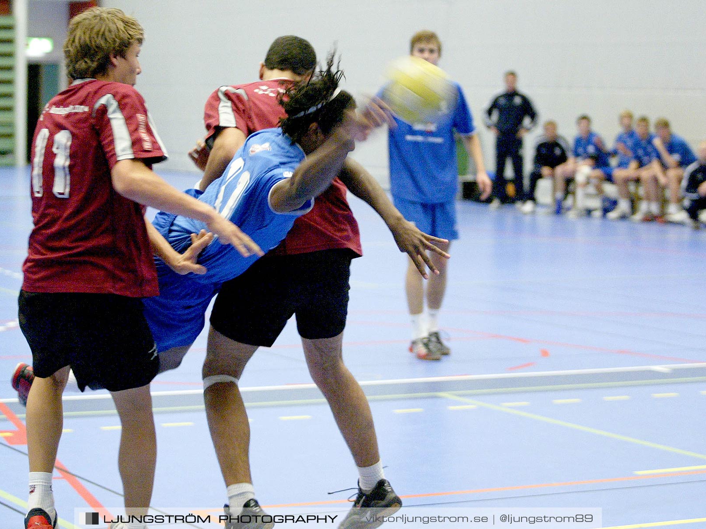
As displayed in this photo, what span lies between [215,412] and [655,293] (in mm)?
7096

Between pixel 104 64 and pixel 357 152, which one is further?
pixel 357 152

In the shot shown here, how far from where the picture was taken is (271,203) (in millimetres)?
3127

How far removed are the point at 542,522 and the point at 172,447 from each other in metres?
1.73

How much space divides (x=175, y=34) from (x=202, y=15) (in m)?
1.15

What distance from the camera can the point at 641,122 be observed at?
16635 millimetres

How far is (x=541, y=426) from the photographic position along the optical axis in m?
5.07

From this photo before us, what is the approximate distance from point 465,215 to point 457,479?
13.5 meters

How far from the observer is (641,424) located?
5.15 metres

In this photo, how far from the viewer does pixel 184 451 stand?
14.8 ft

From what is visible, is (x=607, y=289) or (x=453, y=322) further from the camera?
(x=607, y=289)

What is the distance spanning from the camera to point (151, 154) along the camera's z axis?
3.04 meters

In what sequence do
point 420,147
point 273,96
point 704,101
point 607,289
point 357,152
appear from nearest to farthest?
point 273,96
point 420,147
point 607,289
point 704,101
point 357,152

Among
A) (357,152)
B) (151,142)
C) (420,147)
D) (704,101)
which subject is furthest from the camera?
(357,152)

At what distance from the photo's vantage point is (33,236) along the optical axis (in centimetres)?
322

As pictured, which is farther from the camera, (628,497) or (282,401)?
(282,401)

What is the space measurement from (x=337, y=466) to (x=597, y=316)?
15.1 ft

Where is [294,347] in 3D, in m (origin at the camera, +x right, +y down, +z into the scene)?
(-0.41, 0.58, 7.02)

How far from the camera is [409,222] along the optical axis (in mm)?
3472

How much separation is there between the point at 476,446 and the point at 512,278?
5903 millimetres

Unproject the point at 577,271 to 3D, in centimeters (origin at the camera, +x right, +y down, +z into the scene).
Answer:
(244, 8, 1108)

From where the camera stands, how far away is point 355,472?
14.1ft

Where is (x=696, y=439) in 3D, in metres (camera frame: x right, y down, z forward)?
(1.65, 0.84, 4.90)
